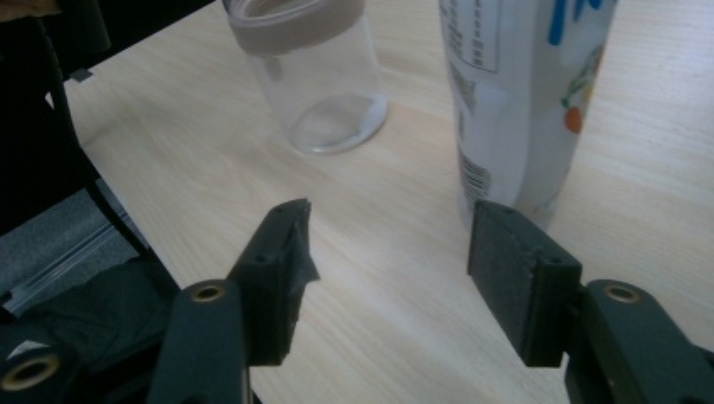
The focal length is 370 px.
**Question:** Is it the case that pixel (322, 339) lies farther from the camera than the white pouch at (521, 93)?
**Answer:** yes

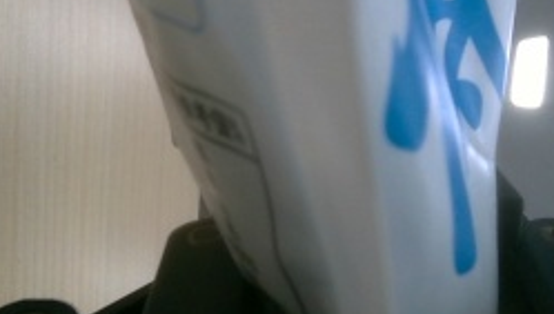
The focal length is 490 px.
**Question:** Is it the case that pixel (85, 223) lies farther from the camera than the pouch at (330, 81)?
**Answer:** yes

